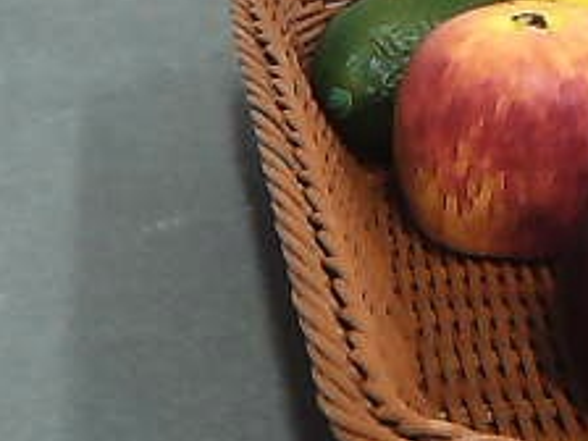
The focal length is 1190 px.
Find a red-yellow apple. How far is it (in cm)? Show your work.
Pixel: (521, 108)
Edge pixels: (521, 1), (521, 255)
Span in pixels = 255 - 1 = 254 px
Physical span ≈ 7.2 cm
Depth = focal length × physical span / span in pixels = 1190 × 7.2 / 254 = 33.7 cm
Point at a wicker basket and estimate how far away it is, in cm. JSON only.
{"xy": [439, 366], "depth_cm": 31.4}
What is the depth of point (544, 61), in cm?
31.8
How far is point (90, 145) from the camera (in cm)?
45.7
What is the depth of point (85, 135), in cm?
46.4
